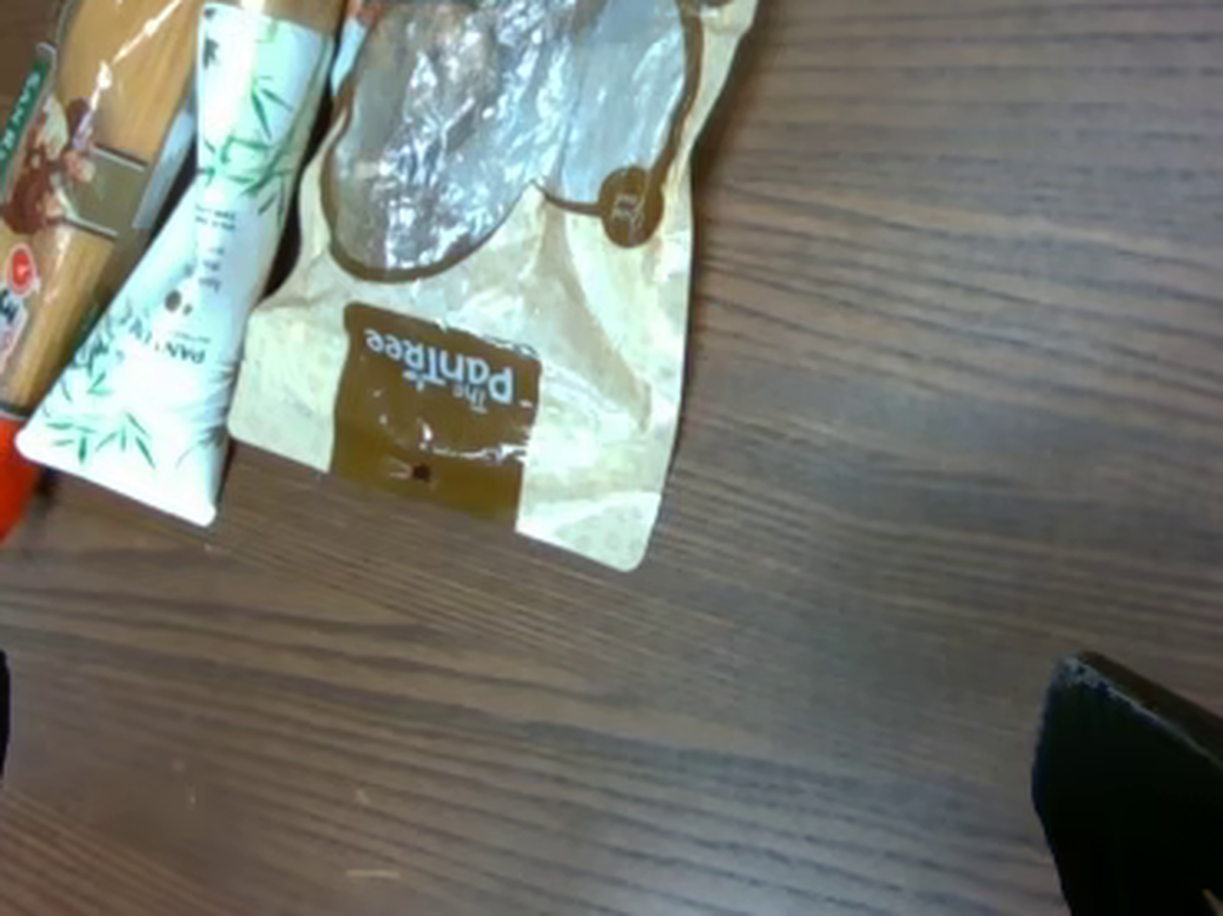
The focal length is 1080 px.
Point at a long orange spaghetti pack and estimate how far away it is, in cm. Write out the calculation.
Position in the image: (94, 150)
Endpoints: (5, 131), (164, 198)
Size in pixels = √((164 − 5)² + (198 − 131)²) = 173 px
Physical size ≈ 6.1 cm
Distance from the camera = focal length × physical size / size in pixels = 1080 × 6.1 / 173 = 38.1 cm
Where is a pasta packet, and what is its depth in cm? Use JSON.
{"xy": [467, 332], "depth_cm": 34.3}
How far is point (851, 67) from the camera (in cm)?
32.2
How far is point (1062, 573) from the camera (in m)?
0.290
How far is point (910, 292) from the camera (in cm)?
31.1
